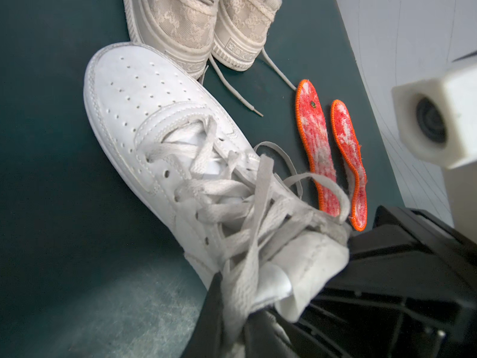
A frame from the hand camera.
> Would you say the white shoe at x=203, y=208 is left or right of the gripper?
left
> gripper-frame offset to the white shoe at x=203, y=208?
left 0.6 inches, then up 0.9 inches, then forward 1.1 inches
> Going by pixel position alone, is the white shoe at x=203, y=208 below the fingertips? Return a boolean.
false
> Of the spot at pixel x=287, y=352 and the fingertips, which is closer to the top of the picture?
the fingertips
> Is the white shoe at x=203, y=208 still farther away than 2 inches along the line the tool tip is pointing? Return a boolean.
false
